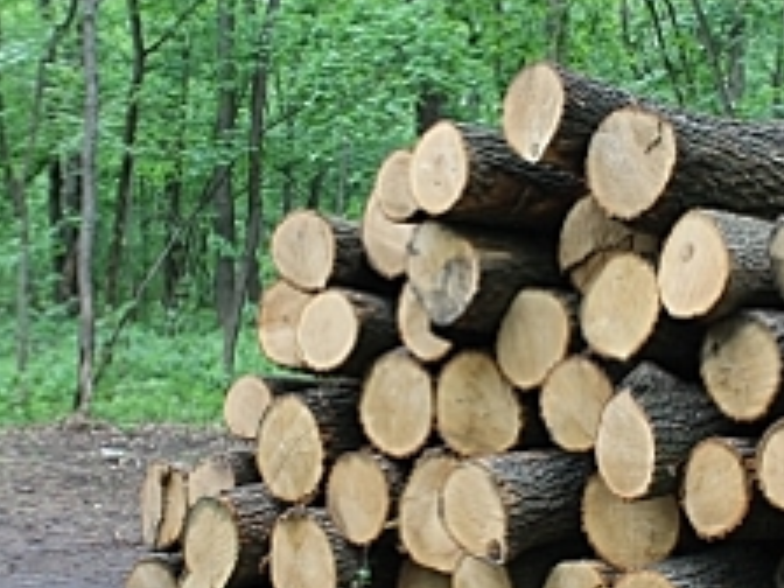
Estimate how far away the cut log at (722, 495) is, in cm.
471.9
